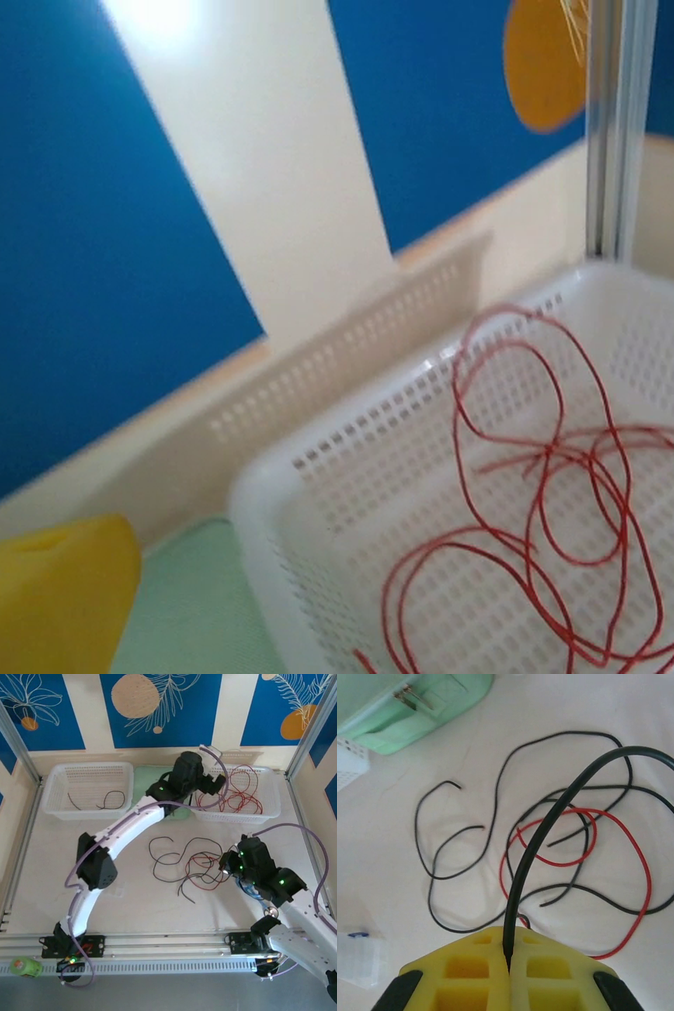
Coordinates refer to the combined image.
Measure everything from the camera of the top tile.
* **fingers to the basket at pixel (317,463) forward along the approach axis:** 9.5 in
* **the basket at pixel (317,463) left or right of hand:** Left
